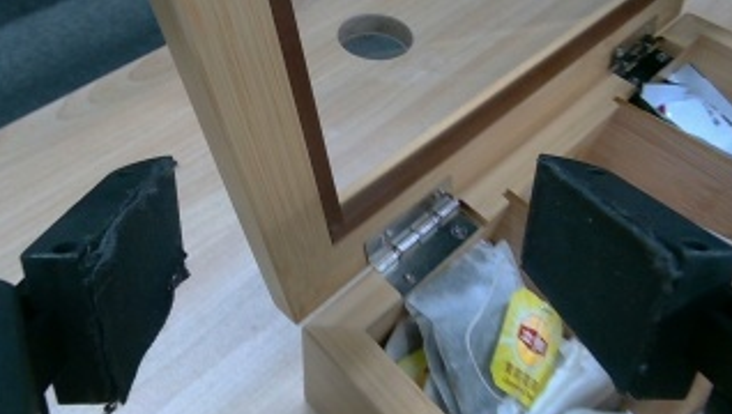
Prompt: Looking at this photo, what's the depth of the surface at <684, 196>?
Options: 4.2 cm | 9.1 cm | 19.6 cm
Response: 19.6 cm

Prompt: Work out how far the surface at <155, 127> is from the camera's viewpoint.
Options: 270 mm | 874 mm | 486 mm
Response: 270 mm

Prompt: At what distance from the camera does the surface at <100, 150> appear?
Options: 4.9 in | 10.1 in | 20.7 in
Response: 10.1 in

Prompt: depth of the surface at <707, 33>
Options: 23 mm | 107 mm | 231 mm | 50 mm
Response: 231 mm

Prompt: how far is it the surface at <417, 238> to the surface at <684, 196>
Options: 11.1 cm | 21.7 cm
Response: 11.1 cm

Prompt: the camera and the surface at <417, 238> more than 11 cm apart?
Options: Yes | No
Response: Yes

